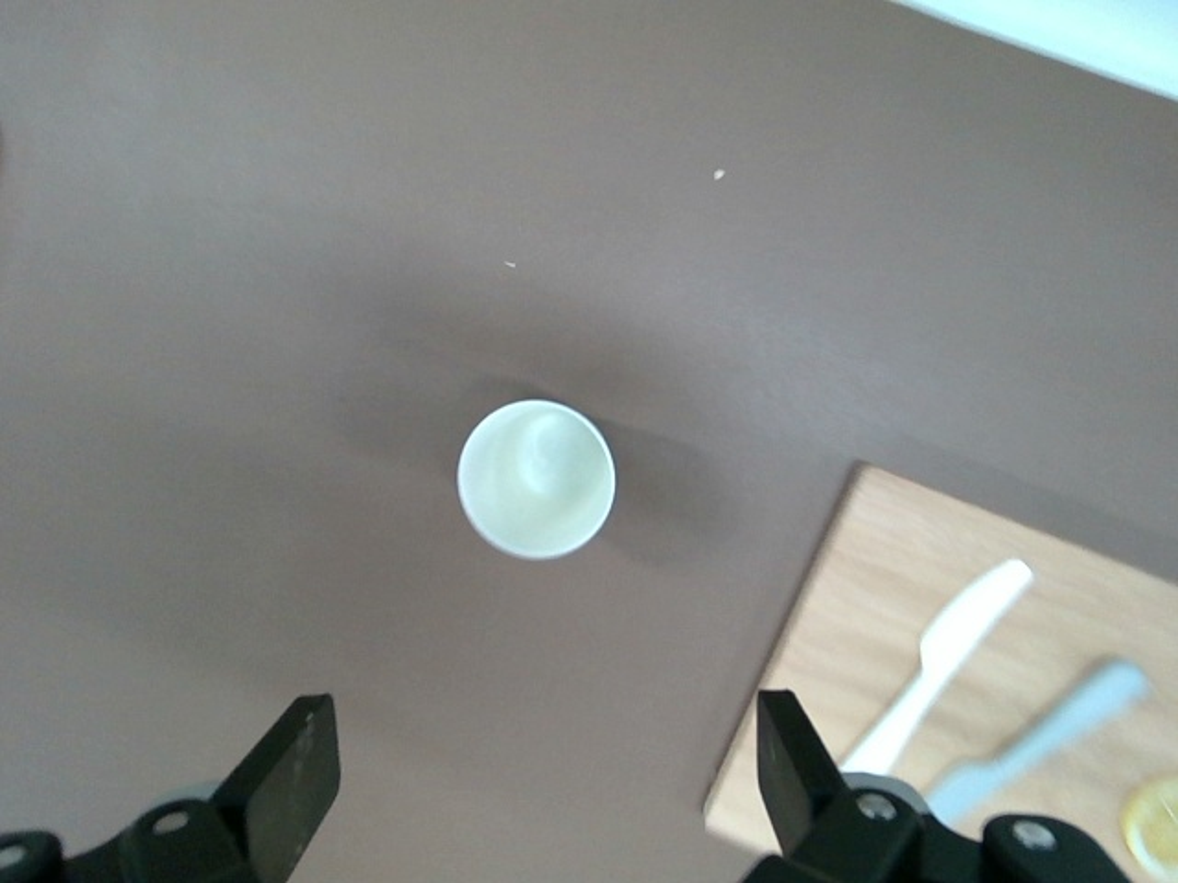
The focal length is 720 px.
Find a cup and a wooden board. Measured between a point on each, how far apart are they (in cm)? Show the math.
Cup: pixel (538, 482), depth ≈ 40.8 cm
Wooden board: pixel (906, 543), depth ≈ 39.1 cm
Offset in the image plane ≈ 20.6 cm
Depth offset = 40.8 - 39.1 = 1.7 cm
Total distance = sqrt(offset in the image plane^2 + depth offset^2) = sqrt(20.6^2 + 1.7^2) = 20.7 cm
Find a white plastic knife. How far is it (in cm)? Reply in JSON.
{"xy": [970, 615], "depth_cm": 39.1}
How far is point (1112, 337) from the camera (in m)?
0.381
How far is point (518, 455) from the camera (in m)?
0.403
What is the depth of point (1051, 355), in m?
0.385
